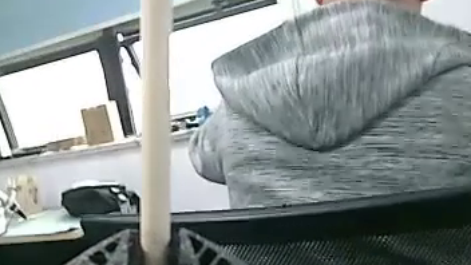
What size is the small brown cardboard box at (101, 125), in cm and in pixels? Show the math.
True size ~ 16.5 cm
Edge pixels: (97, 105), (106, 142)
Apparent size = sqrt((106 - 97)**2 + (142 - 105)**2) = 38 px
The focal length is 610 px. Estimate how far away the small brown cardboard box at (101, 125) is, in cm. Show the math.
Distance from the camera = focal length * true size / apparent size = 610 * 16.5 / 38 = 264.9 cm
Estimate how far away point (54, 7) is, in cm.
275.9
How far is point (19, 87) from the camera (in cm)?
300.0
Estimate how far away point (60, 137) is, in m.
2.87
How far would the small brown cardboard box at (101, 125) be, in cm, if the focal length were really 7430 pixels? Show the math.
Distance from the camera = focal length * true size / apparent size = 7430 * 16.5 / 38 = 3226.2 cm
